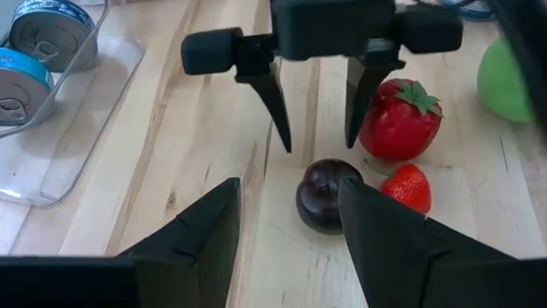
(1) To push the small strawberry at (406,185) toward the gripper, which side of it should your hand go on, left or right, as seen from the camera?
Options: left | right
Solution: right
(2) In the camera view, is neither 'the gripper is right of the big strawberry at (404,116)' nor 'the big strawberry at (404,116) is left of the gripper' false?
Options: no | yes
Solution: no
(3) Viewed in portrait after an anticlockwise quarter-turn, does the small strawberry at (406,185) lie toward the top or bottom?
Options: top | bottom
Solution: top
